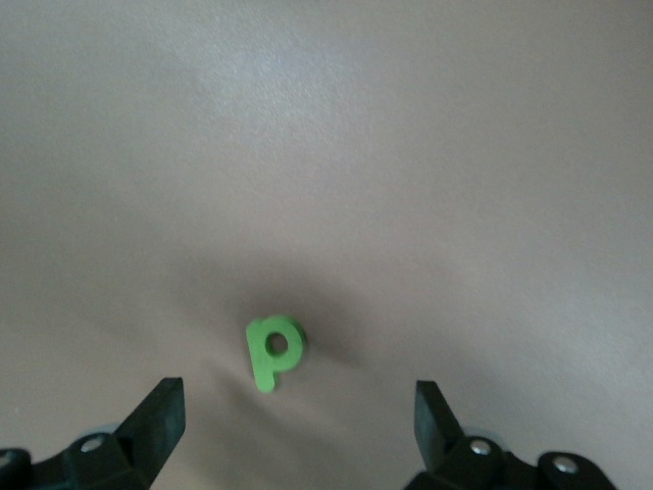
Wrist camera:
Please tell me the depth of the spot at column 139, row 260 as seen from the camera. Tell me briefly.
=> Roughly 18.3 centimetres from the viewpoint.
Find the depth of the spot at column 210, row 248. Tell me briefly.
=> That's 18.1 centimetres.
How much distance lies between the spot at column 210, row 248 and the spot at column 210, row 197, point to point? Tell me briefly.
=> Around 2.3 centimetres.
